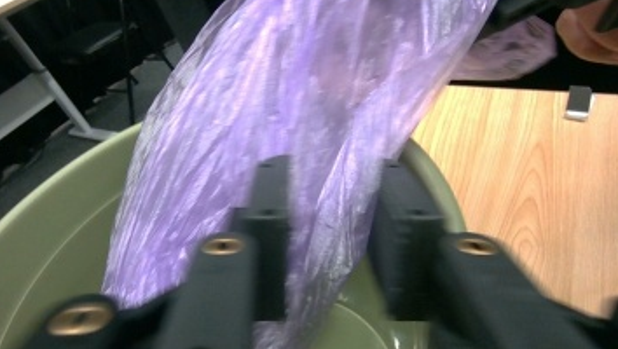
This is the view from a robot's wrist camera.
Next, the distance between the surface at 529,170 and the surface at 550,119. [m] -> About 0.086 m.
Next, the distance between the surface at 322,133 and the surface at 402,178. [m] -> About 0.030 m.
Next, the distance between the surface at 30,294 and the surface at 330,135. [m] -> About 0.181 m.
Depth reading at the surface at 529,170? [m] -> About 0.389 m.
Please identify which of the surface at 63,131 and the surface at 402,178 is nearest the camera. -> The surface at 402,178.
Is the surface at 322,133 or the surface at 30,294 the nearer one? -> The surface at 322,133.
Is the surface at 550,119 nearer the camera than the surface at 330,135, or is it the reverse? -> The surface at 330,135.
